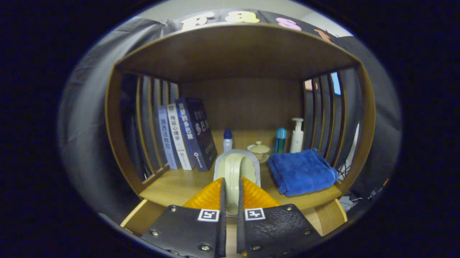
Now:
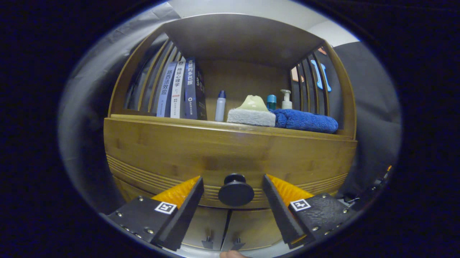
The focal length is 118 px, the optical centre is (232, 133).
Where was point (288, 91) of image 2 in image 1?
[300, 120]
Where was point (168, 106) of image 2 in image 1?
[177, 160]
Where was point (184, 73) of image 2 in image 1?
[180, 124]
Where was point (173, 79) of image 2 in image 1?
[171, 131]
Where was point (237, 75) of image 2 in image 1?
[241, 98]
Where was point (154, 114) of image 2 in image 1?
[167, 166]
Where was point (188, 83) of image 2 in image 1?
[188, 137]
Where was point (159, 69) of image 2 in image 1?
[150, 126]
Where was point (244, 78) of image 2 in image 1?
[249, 101]
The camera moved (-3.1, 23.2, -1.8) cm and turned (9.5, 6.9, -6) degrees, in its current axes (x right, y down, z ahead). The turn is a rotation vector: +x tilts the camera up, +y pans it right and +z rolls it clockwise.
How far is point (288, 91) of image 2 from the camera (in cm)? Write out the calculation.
Same point in image 1: (300, 120)
Lens distortion: too large to triangulate
Depth by eye ≈ 41.7 cm
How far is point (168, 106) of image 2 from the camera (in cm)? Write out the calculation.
Same point in image 1: (177, 160)
Lens distortion: too large to triangulate
Depth by eye ≈ 33.2 cm
